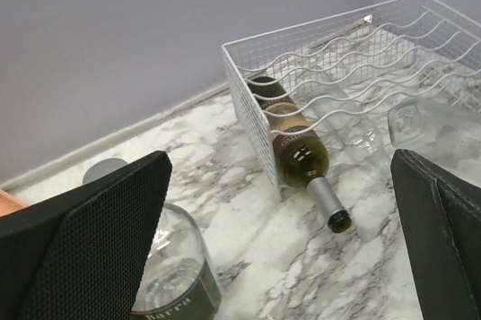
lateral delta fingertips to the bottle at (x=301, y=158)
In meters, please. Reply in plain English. Just about 0.013 metres to the right.
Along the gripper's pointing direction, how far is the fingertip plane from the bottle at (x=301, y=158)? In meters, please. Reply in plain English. 0.199 metres from the fingertips.
